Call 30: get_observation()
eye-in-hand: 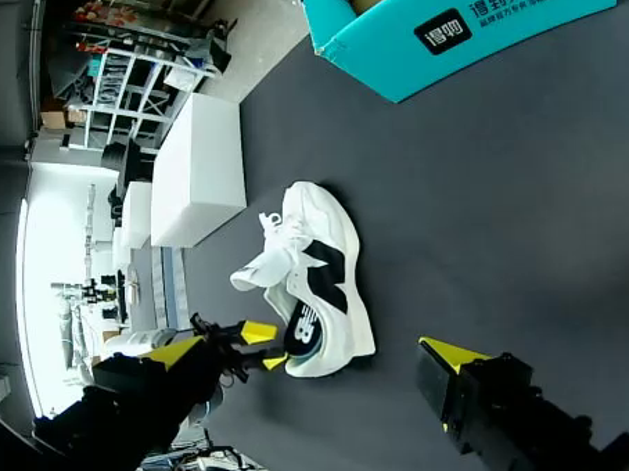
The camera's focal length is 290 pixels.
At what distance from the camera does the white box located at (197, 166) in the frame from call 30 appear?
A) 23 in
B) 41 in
A) 23 in
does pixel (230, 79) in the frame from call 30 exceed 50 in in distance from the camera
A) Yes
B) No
A) Yes
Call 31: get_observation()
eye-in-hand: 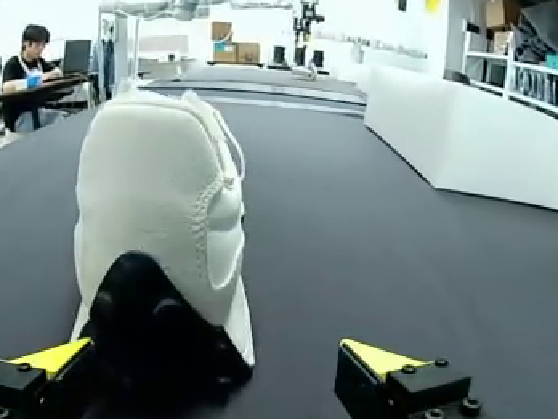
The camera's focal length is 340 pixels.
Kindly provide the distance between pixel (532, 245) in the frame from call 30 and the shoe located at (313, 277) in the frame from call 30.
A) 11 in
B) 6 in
A) 11 in
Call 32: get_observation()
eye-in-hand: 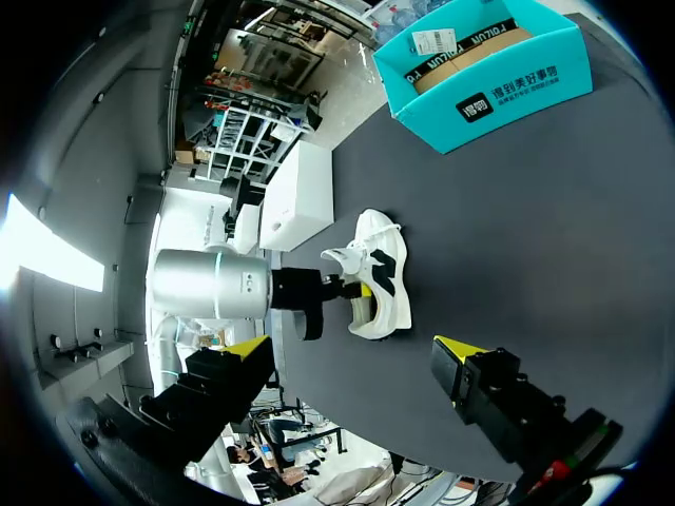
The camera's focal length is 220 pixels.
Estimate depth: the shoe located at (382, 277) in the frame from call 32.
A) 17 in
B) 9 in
A) 17 in
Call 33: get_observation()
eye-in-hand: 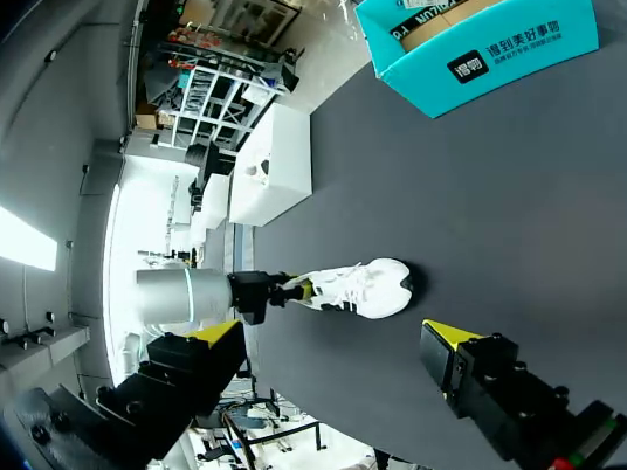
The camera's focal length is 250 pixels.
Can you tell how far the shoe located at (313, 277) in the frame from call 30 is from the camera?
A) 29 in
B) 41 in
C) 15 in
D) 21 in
C) 15 in
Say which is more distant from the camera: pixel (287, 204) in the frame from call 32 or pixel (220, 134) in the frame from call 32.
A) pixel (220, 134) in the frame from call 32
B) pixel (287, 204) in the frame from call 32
A) pixel (220, 134) in the frame from call 32
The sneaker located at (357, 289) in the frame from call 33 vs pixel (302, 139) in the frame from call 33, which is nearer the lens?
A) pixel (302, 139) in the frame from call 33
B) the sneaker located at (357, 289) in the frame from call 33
B) the sneaker located at (357, 289) in the frame from call 33
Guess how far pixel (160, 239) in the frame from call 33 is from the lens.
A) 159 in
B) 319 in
A) 159 in
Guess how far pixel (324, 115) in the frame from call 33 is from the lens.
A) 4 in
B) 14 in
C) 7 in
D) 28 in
D) 28 in
